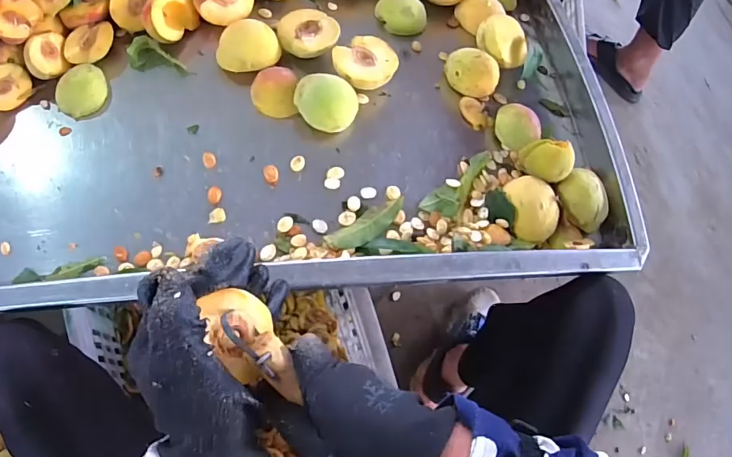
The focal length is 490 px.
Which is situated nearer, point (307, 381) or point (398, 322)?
point (307, 381)

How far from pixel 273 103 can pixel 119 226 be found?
19.3cm

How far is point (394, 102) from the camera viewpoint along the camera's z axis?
51.7cm

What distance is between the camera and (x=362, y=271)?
15.64 inches

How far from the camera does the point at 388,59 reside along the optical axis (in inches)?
19.45

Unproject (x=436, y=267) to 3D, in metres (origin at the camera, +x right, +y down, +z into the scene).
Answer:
(0.060, 0.032, 0.410)

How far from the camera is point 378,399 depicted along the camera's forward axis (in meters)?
0.268

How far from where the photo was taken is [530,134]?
0.503 m

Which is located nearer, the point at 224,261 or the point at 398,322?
the point at 224,261

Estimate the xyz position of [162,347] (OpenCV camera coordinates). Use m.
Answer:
(-0.109, 0.063, 0.241)

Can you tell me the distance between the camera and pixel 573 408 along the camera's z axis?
42.0 cm

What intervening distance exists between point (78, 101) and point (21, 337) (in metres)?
0.260

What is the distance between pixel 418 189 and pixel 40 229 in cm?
37.7

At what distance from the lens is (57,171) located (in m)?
0.423

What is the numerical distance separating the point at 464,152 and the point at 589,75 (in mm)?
205

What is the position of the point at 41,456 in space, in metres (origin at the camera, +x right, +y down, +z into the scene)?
(-0.253, 0.176, 0.289)

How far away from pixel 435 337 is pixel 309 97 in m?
0.524

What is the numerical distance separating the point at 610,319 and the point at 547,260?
93mm

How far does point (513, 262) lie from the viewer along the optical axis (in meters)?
0.422

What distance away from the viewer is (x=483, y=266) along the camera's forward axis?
41.4 cm

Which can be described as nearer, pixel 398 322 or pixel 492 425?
pixel 492 425
